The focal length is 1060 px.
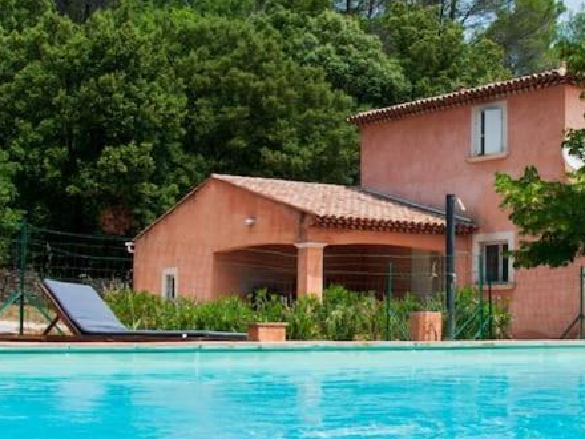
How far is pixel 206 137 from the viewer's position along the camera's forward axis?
36.2 m

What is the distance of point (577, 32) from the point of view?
5126 centimetres

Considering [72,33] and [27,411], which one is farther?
[72,33]

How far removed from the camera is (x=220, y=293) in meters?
25.2

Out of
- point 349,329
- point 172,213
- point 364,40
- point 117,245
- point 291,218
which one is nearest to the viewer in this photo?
point 349,329

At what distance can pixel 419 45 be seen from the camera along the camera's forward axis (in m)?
39.6

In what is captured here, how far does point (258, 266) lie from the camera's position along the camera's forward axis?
25619 mm

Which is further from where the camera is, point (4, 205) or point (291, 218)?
point (4, 205)

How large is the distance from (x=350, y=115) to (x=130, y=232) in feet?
27.4

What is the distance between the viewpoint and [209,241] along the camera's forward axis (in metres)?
25.0

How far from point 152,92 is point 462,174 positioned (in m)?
13.5

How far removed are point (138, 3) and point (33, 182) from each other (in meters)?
12.1

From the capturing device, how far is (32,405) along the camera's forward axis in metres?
8.57

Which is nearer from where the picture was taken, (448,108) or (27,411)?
(27,411)

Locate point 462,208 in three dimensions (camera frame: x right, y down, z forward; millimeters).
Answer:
(3895, -262, 24213)

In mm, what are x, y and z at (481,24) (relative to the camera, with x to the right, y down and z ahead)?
(8052, -8294, 44825)

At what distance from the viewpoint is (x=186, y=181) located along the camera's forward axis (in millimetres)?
34589

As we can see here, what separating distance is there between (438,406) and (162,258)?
18930mm

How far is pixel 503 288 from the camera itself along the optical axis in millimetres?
22547

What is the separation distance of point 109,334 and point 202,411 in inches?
228

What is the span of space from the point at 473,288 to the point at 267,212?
492cm

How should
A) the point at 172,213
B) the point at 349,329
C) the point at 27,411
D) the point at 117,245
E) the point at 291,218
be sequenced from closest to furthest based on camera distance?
the point at 27,411 < the point at 349,329 < the point at 291,218 < the point at 172,213 < the point at 117,245

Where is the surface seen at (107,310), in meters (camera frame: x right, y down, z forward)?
(-2.58, 1.28, 15.26)
